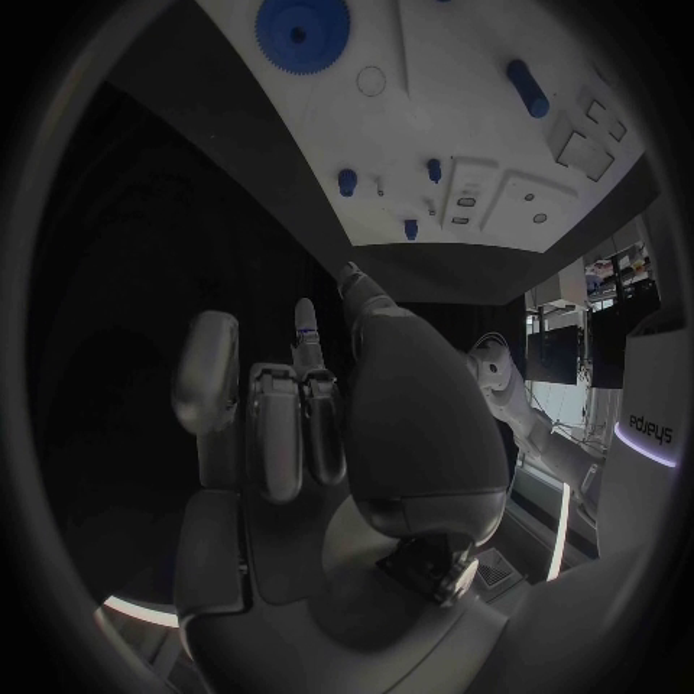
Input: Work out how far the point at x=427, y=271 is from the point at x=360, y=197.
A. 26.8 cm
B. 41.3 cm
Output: A.
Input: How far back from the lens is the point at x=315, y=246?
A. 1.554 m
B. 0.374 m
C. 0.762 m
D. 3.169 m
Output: B.
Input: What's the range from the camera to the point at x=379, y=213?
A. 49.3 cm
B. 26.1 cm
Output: B.
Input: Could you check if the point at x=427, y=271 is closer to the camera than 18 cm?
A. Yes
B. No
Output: B.
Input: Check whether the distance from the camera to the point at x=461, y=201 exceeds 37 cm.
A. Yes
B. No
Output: B.
